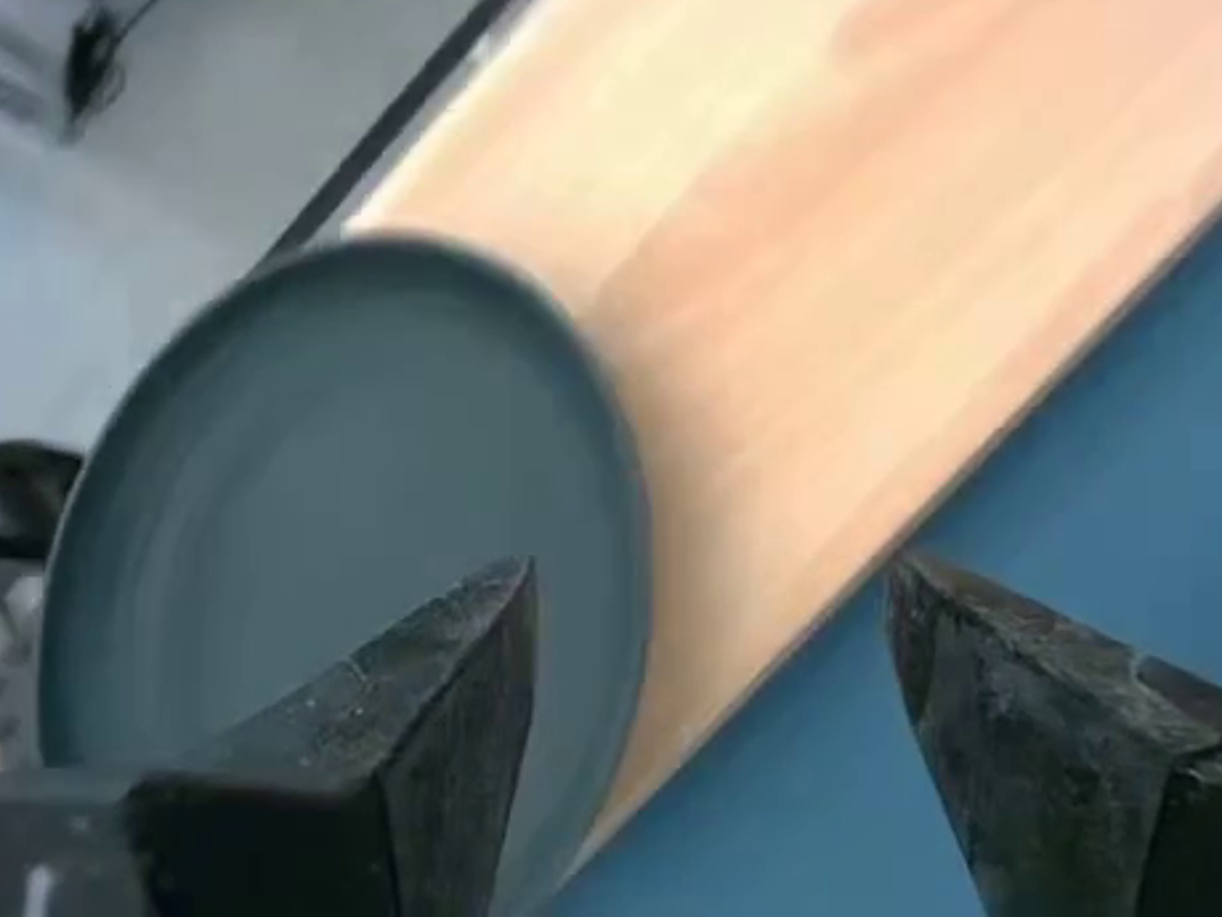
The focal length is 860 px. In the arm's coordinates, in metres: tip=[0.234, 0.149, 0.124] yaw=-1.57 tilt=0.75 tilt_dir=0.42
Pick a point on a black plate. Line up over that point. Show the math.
Black plate: pixel (330, 535)
Spot straight below the gripper: (859, 665)
Offset right in the image ≈ -0.136 m
Offset up in the image ≈ 0.037 m
Image right, in the arm's axes = (cos(yaw), sin(yaw)) = (cos(-1.57), sin(-1.57)) = (0.001, -1.000)
Image up, in the arm's axes = (-sin(yaw), cos(yaw)) = (1.000, 0.001)
Move = offset right × image right + offset up × image up = -0.136 × (0.001, -1.000) + 0.037 × (1.000, 0.001) = (0.037, 0.136) m
New position = tip + move = (0.234, 0.149) + (0.037, 0.136) = (0.271, 0.285) m
Distance to move = √(0.037² + 0.136²) = 0.141 m
Lined up before the move (within 0.02 m)? 0.141 ≥ 0.02, so no
